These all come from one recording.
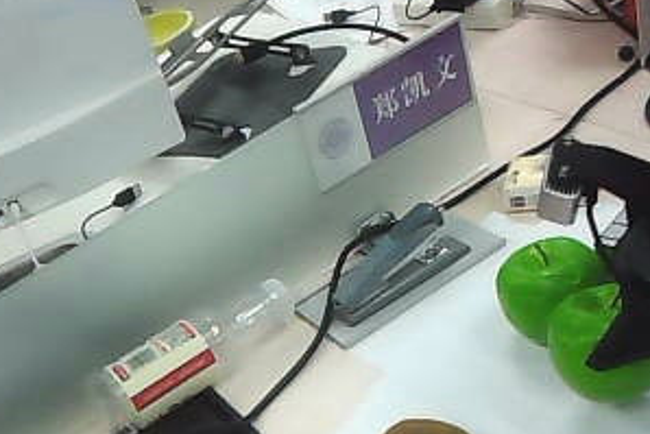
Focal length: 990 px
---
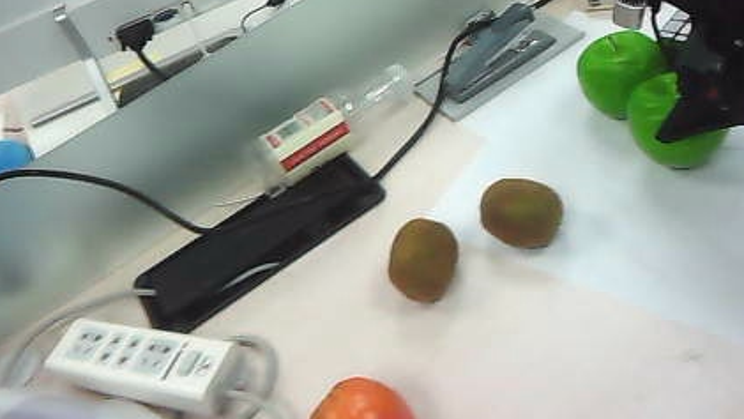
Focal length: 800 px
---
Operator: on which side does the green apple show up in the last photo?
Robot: right
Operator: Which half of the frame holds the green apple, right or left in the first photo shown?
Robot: right
